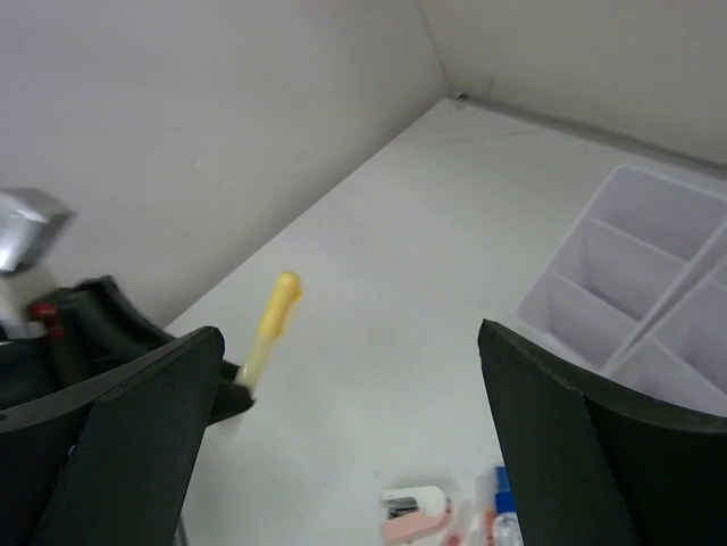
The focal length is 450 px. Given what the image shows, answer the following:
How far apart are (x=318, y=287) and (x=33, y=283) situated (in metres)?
0.429

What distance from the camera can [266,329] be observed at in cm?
28.5

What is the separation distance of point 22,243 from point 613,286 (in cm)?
44.6

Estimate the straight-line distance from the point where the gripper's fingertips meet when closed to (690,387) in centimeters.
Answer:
28.8

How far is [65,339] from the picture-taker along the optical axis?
23.8cm

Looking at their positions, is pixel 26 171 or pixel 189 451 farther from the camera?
pixel 26 171

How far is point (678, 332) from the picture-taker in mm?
330

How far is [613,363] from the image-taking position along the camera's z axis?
338mm

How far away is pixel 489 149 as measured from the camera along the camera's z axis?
680 mm

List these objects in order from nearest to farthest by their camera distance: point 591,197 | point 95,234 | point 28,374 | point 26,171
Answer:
1. point 28,374
2. point 591,197
3. point 26,171
4. point 95,234

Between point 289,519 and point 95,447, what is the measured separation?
0.432 m

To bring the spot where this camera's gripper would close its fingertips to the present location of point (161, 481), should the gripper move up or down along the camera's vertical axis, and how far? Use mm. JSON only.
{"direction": "down", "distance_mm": 29}

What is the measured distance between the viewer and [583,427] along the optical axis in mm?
77

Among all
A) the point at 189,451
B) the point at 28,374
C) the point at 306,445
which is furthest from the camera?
the point at 306,445

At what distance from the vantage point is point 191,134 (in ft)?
2.245

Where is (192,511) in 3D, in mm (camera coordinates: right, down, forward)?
(-199, 270, 510)

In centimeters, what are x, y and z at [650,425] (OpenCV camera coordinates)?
(4.0, 2.1, 6.3)

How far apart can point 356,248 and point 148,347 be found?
0.434 meters

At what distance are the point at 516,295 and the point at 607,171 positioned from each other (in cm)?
20.8

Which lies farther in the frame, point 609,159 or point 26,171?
point 26,171

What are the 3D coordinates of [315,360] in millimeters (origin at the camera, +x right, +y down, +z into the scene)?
(-64, 106, 571)

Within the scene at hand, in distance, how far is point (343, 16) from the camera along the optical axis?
2.331ft

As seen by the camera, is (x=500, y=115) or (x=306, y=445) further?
(x=500, y=115)

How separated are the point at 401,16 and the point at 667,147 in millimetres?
468

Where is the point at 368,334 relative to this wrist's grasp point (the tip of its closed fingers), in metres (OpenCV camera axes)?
(0.009, 0.053, 0.409)

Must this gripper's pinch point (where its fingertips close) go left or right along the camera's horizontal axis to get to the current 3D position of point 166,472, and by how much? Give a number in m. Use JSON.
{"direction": "left", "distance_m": 0.043}

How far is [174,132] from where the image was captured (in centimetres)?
67.0
